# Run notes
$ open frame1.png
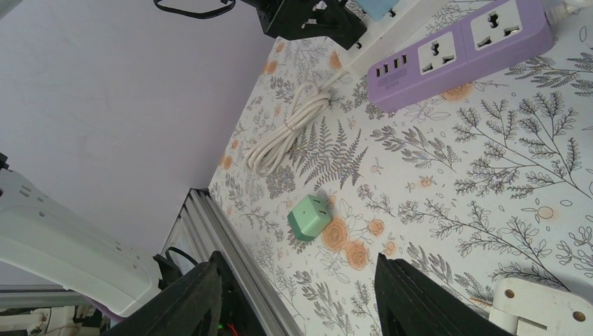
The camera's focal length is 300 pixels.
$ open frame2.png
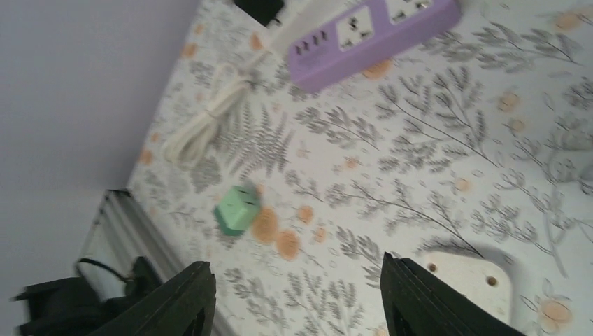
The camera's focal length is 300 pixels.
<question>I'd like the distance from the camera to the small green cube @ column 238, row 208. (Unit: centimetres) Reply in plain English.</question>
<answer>I'd estimate 33.1 cm.</answer>
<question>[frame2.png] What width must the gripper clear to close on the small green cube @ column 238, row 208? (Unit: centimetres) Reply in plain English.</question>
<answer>6.0 cm</answer>
